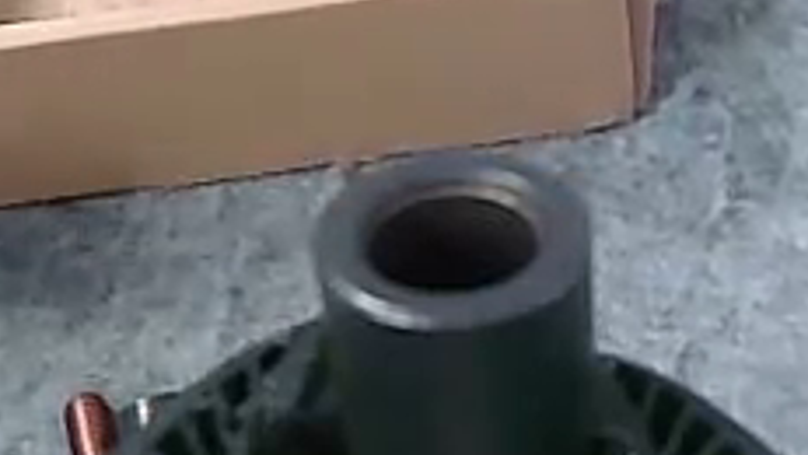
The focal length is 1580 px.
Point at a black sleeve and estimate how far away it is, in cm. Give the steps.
Position in the image: (463, 407)
Opposite edges: (338, 421), (596, 402)
Span in the image = √((596 - 338)² + (421 - 402)²) = 259 px
Real span ≈ 2.0 cm
Distance = focal length × real span / span in the image = 1580 × 2.0 / 259 = 12.2 cm
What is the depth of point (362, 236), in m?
0.118
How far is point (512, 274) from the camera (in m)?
0.124
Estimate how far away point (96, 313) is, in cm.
37.8
